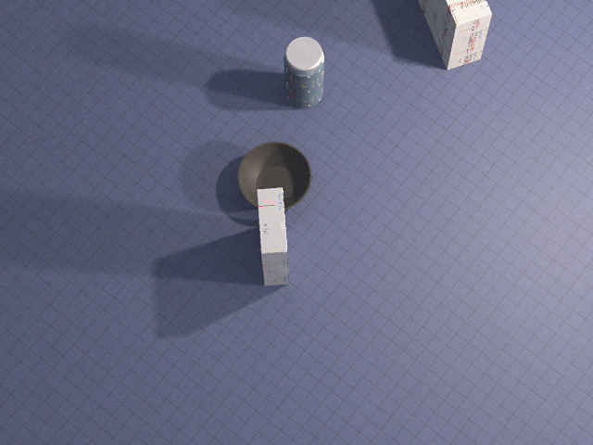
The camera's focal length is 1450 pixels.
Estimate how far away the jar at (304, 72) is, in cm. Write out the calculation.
True span ≈ 5.9 cm
Edges: (284, 72), (322, 72)
Span in pixels = 322 − 284 = 38 px
Depth = focal length × true span / span in pixels = 1450 × 5.9 / 38 = 225.1 cm
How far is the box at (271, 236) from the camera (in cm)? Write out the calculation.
True span ≈ 3.7 cm
Edges: (261, 237), (285, 235)
Span in pixels = √((285 − 261)² + (237 − 235)²) = 24 px
Depth = focal length × true span / span in pixels = 1450 × 3.7 / 24 = 223.5 cm
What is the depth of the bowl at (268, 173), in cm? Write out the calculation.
True span ≈ 11.8 cm
Edges: (238, 170), (312, 179)
Span in pixels = √((312 − 238)² + (179 − 170)²) = 75 px
Depth = focal length × true span / span in pixels = 1450 × 11.8 / 75 = 228.1 cm
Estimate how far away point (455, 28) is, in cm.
225.9
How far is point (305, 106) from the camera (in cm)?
237.0
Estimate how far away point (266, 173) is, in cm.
234.5
